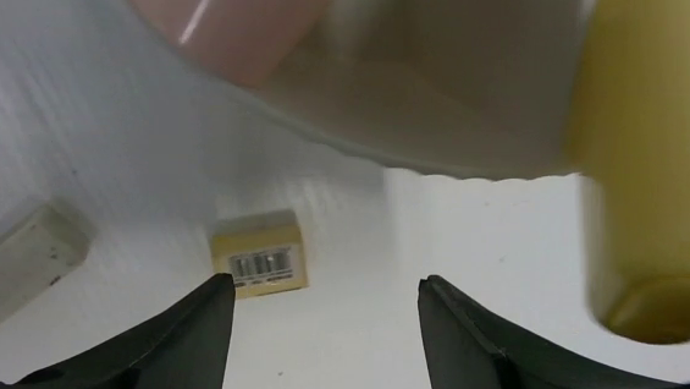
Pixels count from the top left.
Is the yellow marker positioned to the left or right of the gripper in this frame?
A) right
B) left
A
